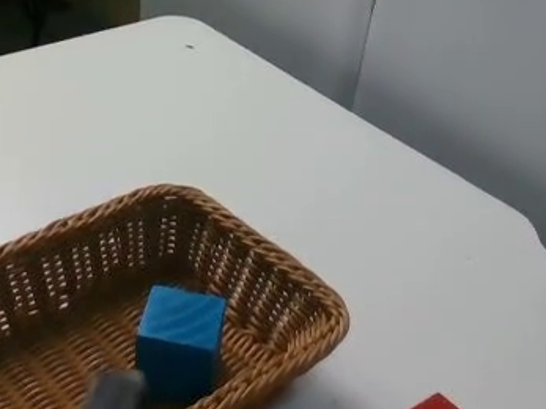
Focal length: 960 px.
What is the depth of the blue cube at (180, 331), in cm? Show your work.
Real span ≈ 6.9 cm
Endpoints: (173, 401), (184, 292)
Span in the image = sqrt((184 - 173)^2 + (401 - 292)^2) = 110 px
Distance from the camera = focal length * real span / span in the image = 960 * 6.9 / 110 = 60.2 cm
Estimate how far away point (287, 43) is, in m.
1.111
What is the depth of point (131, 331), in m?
0.671
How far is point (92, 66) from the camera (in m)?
1.024
